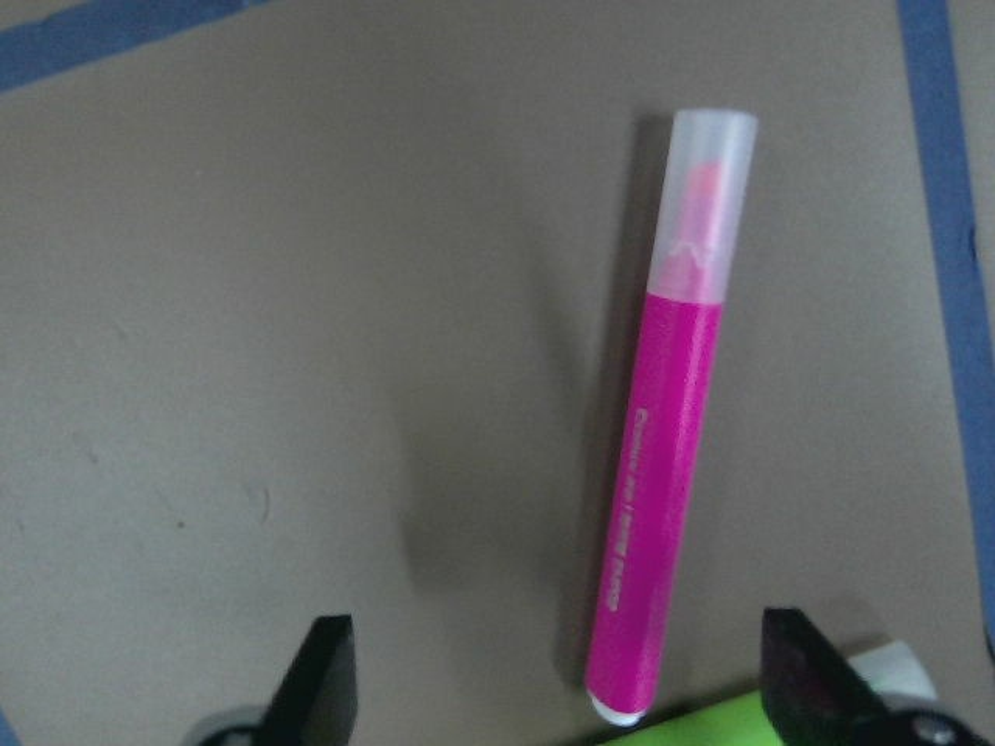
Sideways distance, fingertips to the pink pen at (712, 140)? 27mm to the right
